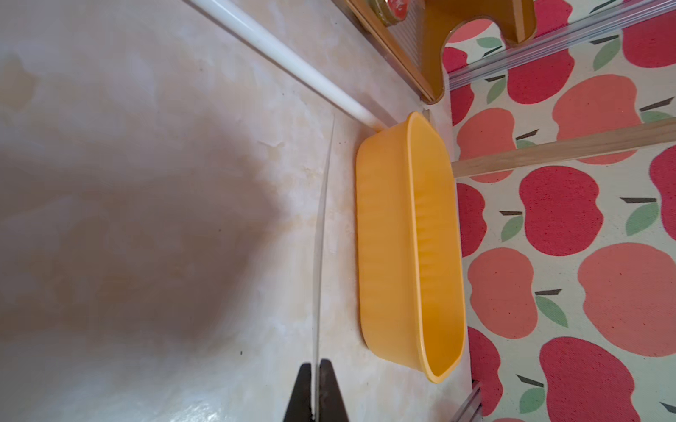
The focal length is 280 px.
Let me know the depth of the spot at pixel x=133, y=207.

12.8 cm.

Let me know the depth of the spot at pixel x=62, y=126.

10.9 cm.

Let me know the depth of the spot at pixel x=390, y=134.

28.0 cm.

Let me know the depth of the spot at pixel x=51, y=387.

9.8 cm.

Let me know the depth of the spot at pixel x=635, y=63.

64.4 cm.

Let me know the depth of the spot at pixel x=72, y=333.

10.4 cm.

